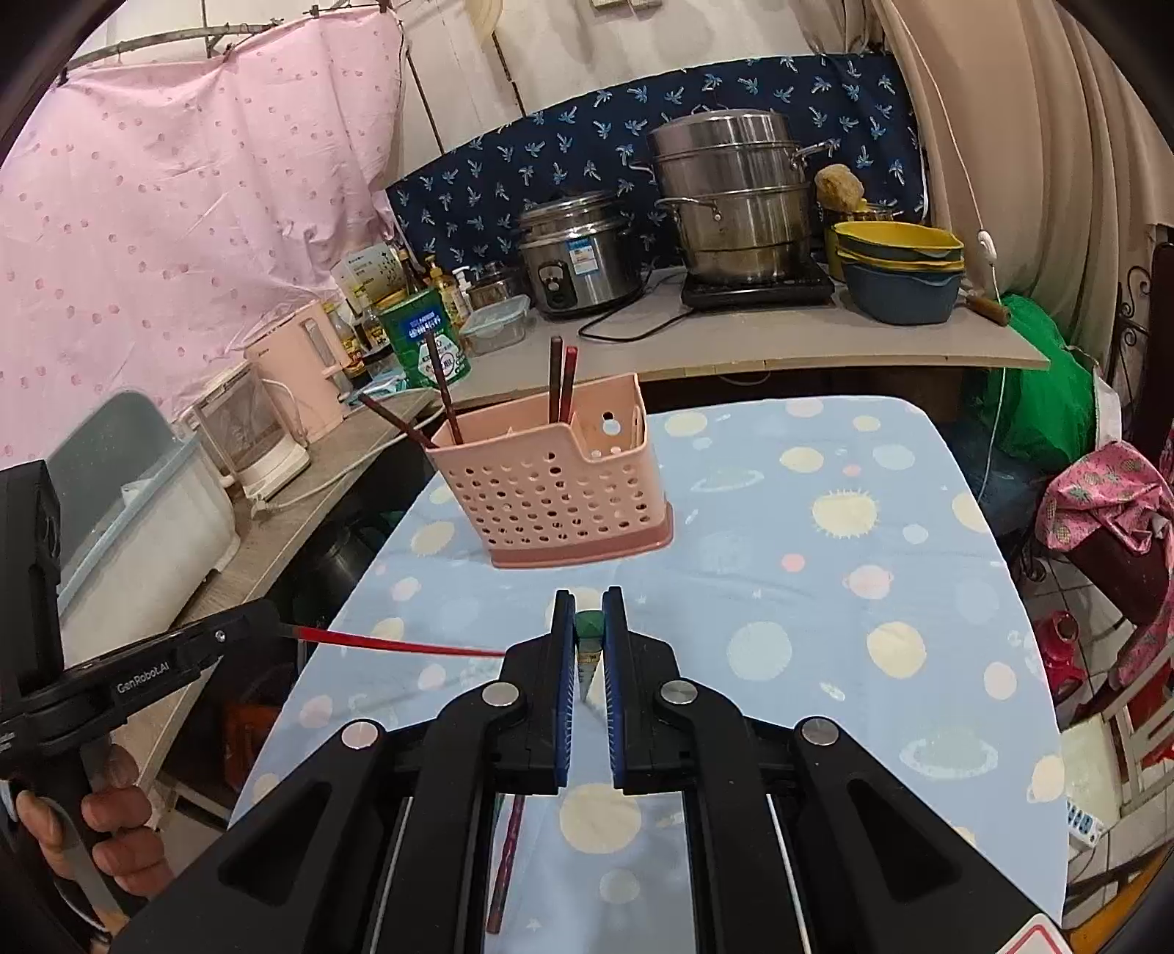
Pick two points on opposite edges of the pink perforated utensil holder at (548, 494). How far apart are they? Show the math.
Actual size ≈ 16.0 cm
Edges: (528, 397), (571, 564)
Apparent size = √((571 - 528)² + (564 - 397)²) = 172 px
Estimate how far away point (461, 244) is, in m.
1.172
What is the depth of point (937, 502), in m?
0.335
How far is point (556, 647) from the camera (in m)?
0.092
